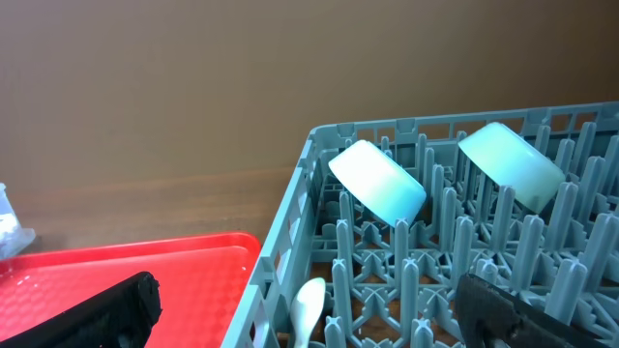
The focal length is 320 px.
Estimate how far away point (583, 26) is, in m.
0.498
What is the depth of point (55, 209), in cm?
61.7
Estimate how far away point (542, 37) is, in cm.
51.0
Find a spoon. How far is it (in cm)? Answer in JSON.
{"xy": [309, 304], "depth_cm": 26.0}
